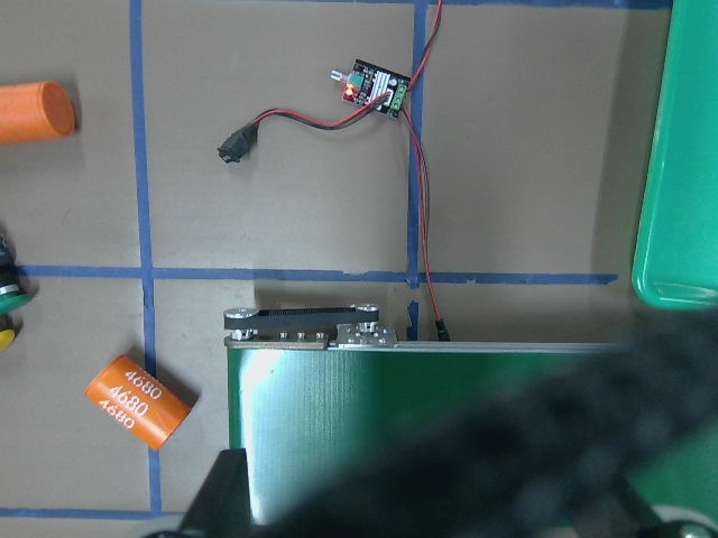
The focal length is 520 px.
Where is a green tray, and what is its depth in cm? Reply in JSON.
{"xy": [677, 246], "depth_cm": 46.5}
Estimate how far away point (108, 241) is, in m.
0.471
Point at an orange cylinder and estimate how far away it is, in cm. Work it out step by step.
Position in the image: (36, 109)
Opposite edges: (32, 84), (38, 139)
Size in the image = √((38 - 32)² + (139 - 84)²) = 55 px
Real size ≈ 4.5 cm
Depth = focal length · real size / size in the image = 520 · 4.5 / 55 = 42.5 cm
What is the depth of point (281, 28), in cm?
44.6
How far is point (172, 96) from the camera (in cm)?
45.4
